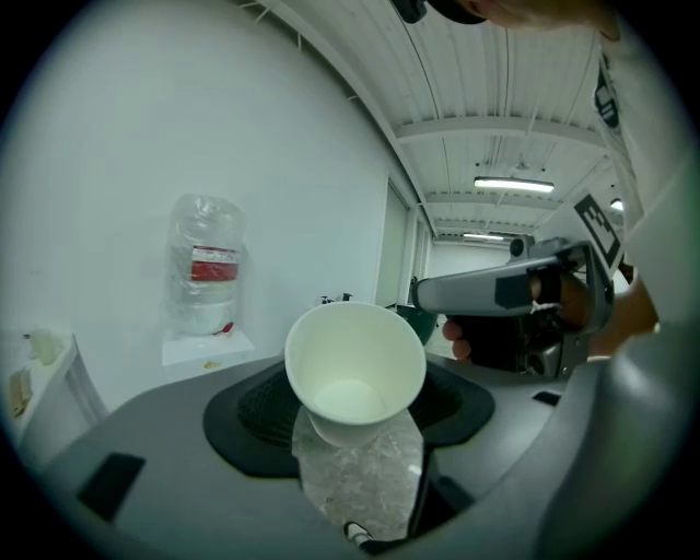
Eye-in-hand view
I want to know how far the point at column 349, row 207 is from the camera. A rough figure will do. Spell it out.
One thousand three hundred twenty-two millimetres.

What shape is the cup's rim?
The cup's rim is round.

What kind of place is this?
It is an indoor room with plain white walls and long ceiling lights.

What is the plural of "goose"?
Geese

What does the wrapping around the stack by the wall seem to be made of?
It seems to be made of clear plastic.

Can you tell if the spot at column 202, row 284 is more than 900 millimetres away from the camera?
No.

